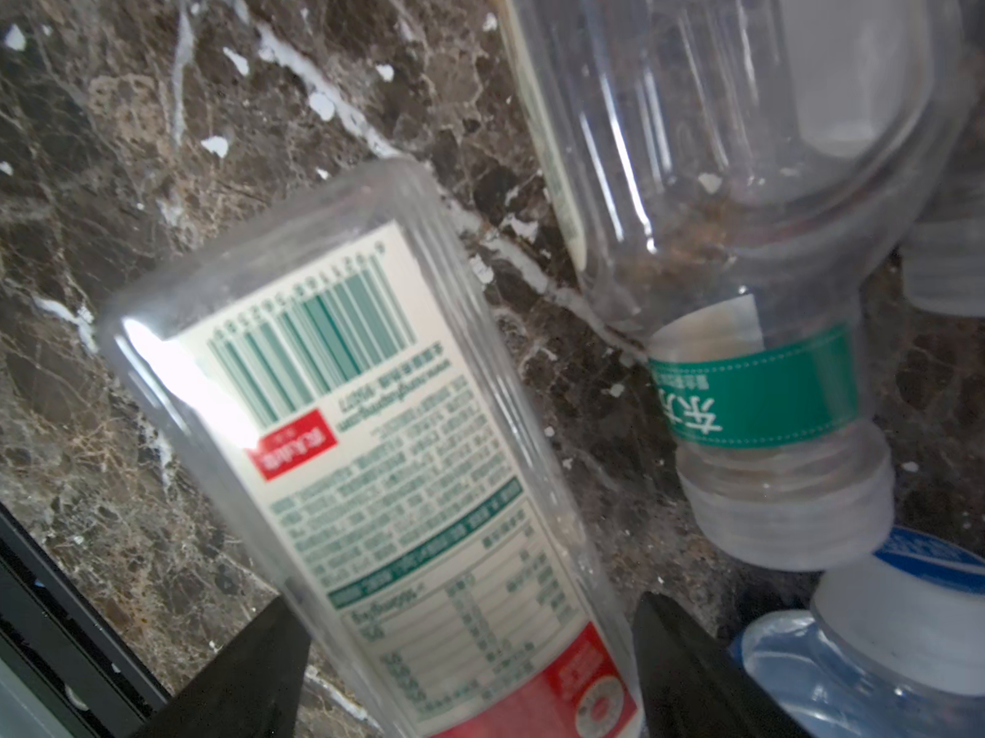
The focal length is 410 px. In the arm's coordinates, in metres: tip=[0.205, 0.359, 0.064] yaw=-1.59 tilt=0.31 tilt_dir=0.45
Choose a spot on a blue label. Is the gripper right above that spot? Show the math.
Blue label: pixel (913, 551)
Where the gripper would land: (463, 618)
Gap right in the image ~ 0.103 m
Gap up in the image ~ 0.013 m
Image right, in the arm's axes = (cos(yaw), sin(yaw)) = (cos(-1.59), sin(-1.59)) = (-0.019, -1.000)
Image up, in the arm's axes = (-sin(yaw), cos(yaw)) = (1.000, -0.019)
Move = gap right * image right + gap up * image up = 0.103 * (-0.019, -1.000) + 0.013 * (1.000, -0.019) = (0.011, -0.103) m
Target = tip + move = (0.205, 0.359) + (0.011, -0.103) = (0.216, 0.256) m
Distance to move = sqrt(0.011**2 + (-0.103)**2) = 0.104 m
Lined up (within 0.02 m)? 0.104 >= 0.02, so no
